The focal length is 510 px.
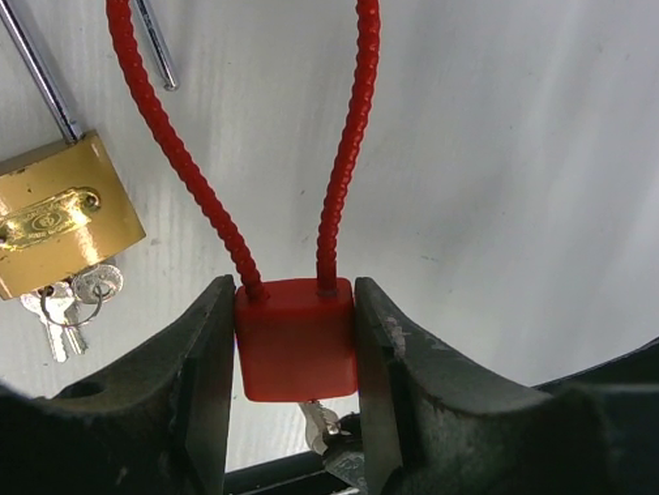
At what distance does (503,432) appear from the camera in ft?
0.148

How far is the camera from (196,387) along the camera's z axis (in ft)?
0.275

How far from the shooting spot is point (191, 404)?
80 mm

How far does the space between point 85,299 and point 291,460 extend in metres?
0.181

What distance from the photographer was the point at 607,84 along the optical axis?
0.988ft

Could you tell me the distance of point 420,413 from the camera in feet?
0.221

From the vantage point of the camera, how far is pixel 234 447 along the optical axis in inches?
11.45

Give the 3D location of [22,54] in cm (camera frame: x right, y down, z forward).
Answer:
(-9.8, -6.2, 15.4)

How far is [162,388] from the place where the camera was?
7.4cm

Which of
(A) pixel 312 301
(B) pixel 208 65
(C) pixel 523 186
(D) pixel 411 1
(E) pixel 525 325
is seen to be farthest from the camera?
(E) pixel 525 325

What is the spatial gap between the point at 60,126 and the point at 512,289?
0.286 metres

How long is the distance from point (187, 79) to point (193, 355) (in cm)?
13.4

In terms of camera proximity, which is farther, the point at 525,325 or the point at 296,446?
the point at 525,325

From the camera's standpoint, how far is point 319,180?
238 mm

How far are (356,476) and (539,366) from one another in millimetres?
292

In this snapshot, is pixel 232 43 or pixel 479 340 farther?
pixel 479 340

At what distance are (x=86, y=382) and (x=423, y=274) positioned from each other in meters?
0.240

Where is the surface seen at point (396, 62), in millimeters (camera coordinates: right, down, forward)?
(30, -84, 229)

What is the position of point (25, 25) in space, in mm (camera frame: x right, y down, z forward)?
(-98, -71, 154)

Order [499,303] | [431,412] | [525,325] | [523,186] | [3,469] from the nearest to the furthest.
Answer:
[3,469], [431,412], [523,186], [499,303], [525,325]

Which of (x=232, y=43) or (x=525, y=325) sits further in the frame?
(x=525, y=325)

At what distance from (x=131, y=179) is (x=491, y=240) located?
0.700 feet

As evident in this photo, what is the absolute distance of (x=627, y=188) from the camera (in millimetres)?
356
